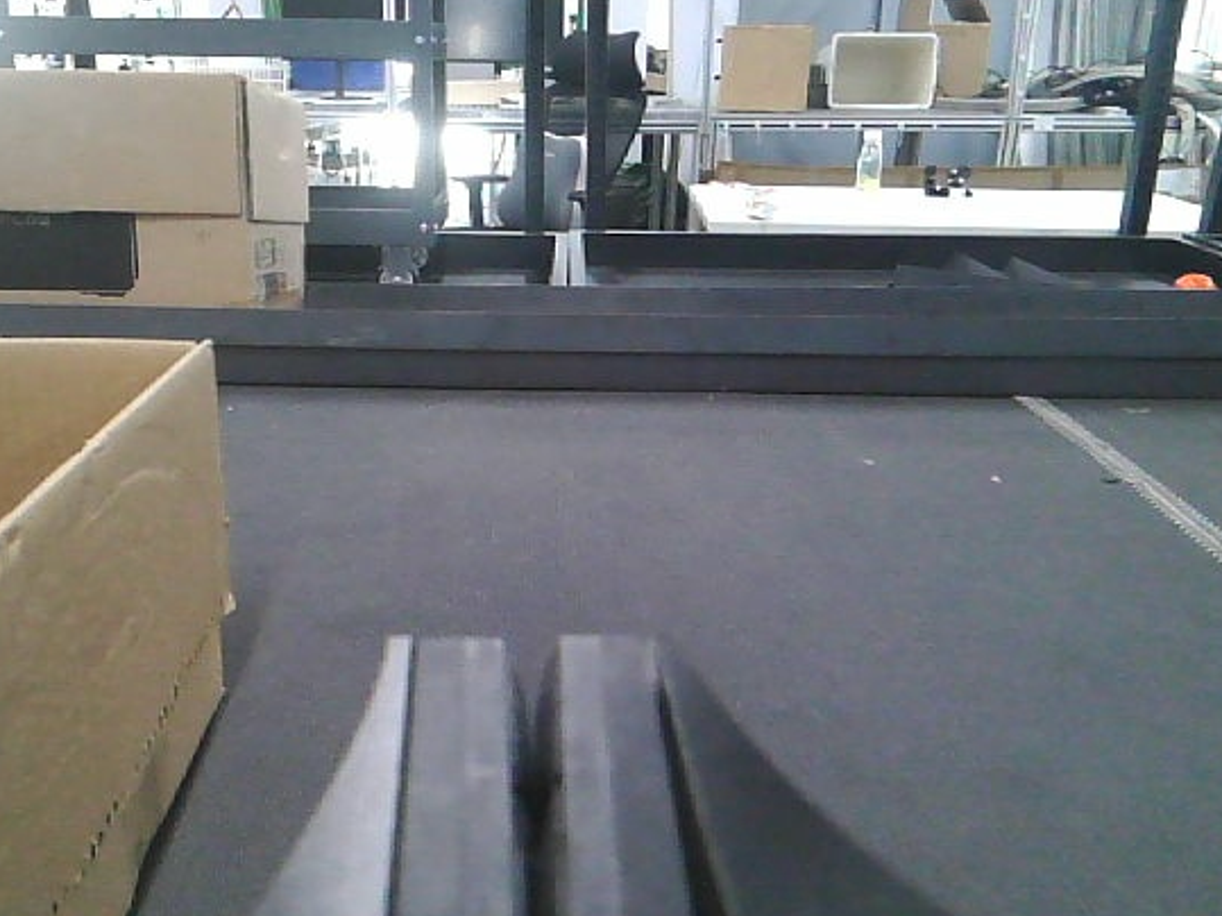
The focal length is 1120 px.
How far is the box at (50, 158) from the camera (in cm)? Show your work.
Physical size ≈ 22.2 cm
Endpoints: (49, 302), (51, 70)
Size in the image = √((51 − 49)² + (302 − 70)²) = 232 px
Depth = focal length × physical size ÷ size in the image = 1120 × 22.2 ÷ 232 = 107.2 cm
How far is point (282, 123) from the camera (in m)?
1.160
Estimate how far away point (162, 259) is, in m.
1.075
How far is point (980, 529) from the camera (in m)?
0.807
